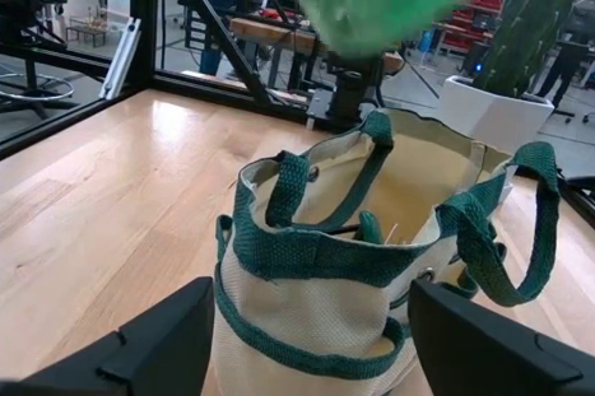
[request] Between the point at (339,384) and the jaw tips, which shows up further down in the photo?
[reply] In the photo, the point at (339,384) appears further down.
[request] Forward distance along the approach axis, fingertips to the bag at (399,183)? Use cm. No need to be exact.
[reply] 20 centimeters or so.
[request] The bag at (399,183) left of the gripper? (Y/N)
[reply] N
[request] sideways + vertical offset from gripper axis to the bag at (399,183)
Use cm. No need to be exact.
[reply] Move the gripper 8 centimeters to the right and 2 centimeters down.
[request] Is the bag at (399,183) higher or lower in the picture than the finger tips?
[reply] The bag at (399,183) is higher in the picture.
